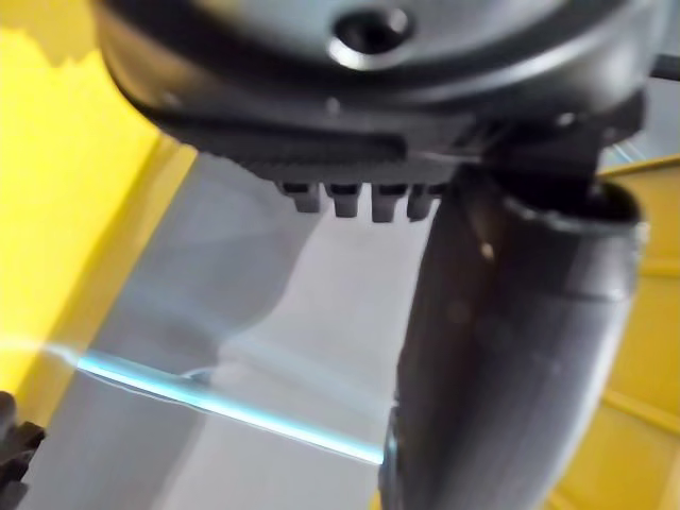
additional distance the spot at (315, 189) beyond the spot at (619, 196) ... 2 in
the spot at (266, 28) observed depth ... 2 in
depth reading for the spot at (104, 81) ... 7 in
